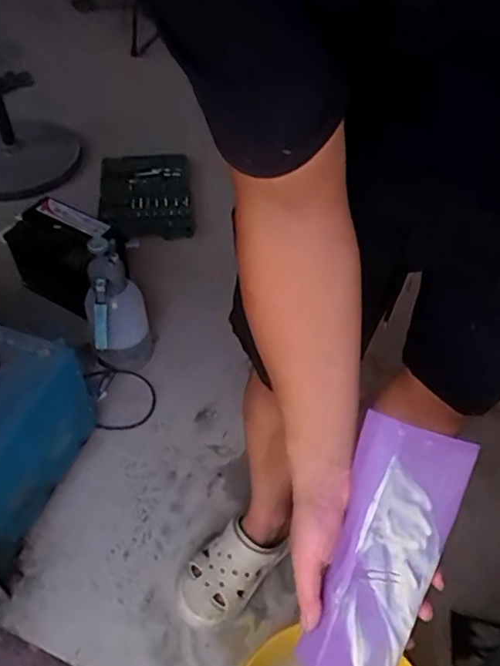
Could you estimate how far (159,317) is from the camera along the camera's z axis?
1379mm

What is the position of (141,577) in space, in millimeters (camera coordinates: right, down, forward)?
(-187, 422, 1017)

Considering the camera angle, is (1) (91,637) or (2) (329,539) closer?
(2) (329,539)

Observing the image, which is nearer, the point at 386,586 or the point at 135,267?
the point at 386,586

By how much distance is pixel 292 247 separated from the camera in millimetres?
435

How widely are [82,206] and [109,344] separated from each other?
2.007 feet

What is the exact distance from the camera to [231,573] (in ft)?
3.124

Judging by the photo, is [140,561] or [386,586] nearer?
[386,586]

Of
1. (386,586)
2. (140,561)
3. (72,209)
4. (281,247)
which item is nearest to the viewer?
(281,247)

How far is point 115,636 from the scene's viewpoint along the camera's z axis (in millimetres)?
957

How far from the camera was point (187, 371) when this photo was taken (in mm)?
1292

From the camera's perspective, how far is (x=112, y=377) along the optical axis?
1265mm

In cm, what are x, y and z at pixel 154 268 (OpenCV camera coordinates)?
(-24.4, -16.5, 149.5)

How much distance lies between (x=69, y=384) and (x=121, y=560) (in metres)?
0.324

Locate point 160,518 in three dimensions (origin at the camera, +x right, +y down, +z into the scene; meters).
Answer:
(-0.165, 0.344, 1.093)

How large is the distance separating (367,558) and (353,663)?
8.9 centimetres

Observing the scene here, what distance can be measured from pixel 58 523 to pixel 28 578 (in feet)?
0.325

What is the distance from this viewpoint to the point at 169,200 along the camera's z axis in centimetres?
166.1

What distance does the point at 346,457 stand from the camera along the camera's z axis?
19.84 inches

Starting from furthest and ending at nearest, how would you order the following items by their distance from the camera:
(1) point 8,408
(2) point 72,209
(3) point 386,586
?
(2) point 72,209, (1) point 8,408, (3) point 386,586

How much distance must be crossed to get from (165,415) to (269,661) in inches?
23.02

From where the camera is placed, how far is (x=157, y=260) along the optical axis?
4.979 feet

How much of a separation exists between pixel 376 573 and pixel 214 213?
1.250 m
